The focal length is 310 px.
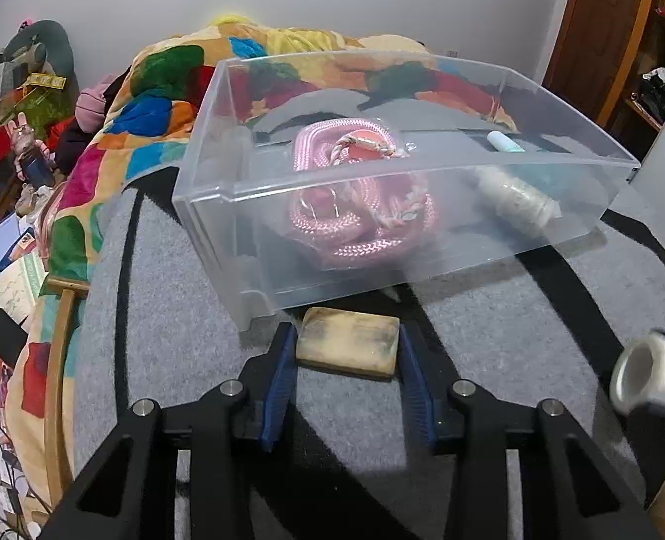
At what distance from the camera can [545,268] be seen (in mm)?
150

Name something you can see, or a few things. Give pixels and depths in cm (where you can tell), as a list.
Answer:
- pale tube (505,141): 21.7 cm
- tan block (347,340): 11.8 cm
- clear plastic bin (230,191)
- white bottle (517,196): 10.9 cm
- colourful blanket (161,96): 43.8 cm
- pink rope (359,211)

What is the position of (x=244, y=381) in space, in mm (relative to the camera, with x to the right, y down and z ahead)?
(-27, 33, 85)

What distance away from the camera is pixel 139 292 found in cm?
13.9

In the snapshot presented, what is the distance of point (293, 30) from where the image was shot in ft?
1.955

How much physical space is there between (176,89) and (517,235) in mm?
598

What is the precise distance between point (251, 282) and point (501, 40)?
2.287m

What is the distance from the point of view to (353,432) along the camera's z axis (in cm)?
10.5

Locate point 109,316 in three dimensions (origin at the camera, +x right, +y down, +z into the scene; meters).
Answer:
(-0.119, 0.026, 0.129)

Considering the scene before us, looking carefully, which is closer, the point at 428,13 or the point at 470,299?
the point at 470,299

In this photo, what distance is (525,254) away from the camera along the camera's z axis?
156mm

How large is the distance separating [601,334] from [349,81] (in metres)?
0.239

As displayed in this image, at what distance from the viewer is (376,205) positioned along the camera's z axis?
0.310 feet

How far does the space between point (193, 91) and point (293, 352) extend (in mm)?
572

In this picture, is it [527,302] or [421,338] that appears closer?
[421,338]

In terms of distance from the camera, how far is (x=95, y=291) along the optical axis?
13.9 cm

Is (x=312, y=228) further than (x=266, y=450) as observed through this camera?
Yes

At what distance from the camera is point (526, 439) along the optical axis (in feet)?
0.198
